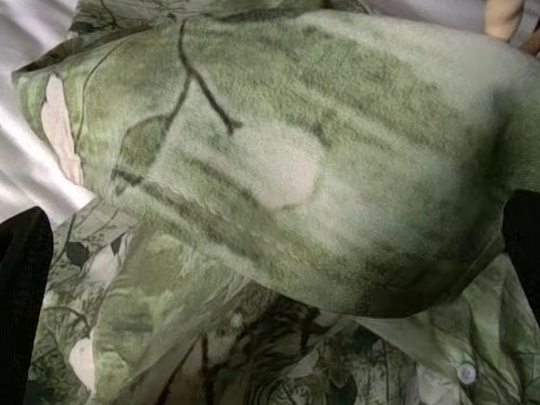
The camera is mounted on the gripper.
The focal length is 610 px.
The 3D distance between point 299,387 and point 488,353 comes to 12.6cm.
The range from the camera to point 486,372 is 37.8cm.
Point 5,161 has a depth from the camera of 37.1cm.
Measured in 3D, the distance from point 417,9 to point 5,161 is 33.4cm.
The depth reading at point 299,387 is 35.0cm.
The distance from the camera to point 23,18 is 42.1cm.
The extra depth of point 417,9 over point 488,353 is 11.2cm.
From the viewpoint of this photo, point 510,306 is 39.6cm away.
